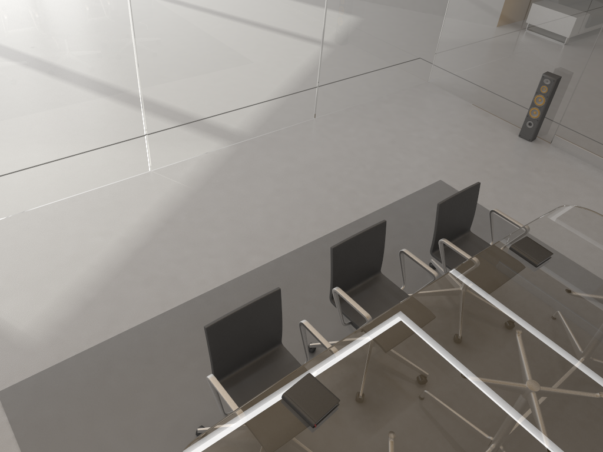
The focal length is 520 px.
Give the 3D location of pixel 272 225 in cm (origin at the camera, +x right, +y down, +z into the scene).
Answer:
(-23, 0, 415)

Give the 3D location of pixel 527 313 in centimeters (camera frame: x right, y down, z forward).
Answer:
(115, 44, 265)

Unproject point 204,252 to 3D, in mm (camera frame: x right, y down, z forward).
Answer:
(-714, 193, 3852)

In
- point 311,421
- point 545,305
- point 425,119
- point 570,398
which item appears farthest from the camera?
point 425,119

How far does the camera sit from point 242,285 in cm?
362

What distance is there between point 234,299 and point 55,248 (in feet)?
4.54

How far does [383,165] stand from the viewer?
4.96m

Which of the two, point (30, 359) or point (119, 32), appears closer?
point (30, 359)

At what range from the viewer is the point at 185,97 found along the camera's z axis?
4.40 metres

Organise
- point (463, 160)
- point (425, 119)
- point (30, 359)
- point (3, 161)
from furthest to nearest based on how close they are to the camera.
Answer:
1. point (425, 119)
2. point (463, 160)
3. point (3, 161)
4. point (30, 359)

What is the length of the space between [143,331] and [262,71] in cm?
264

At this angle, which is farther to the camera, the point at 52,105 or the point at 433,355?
the point at 52,105

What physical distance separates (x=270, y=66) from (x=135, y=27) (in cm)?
136

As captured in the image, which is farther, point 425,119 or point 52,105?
point 425,119

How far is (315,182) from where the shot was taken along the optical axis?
4650mm

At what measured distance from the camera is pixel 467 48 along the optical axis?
592cm

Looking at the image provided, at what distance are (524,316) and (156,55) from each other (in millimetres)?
3179

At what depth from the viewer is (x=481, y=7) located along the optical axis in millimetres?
5614

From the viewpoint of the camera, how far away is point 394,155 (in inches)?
201

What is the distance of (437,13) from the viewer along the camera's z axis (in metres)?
5.90

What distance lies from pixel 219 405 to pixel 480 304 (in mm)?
1383

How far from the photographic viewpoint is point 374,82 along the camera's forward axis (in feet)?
19.2

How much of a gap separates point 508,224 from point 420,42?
2.66m
